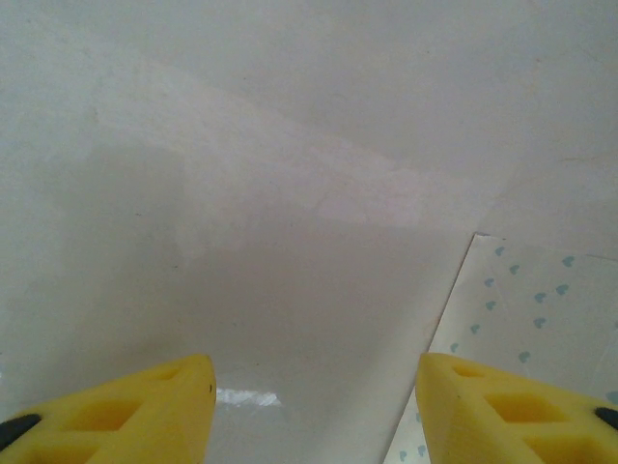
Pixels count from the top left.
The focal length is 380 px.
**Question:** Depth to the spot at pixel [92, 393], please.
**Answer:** About 72mm

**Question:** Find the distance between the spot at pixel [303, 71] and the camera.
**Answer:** About 111mm

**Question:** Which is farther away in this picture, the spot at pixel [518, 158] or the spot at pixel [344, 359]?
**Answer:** The spot at pixel [518, 158]

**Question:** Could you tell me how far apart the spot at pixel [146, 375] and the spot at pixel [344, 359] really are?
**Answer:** About 67mm

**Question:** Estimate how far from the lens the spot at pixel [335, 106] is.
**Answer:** About 117mm

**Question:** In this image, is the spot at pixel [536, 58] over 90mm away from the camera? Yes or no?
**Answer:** Yes

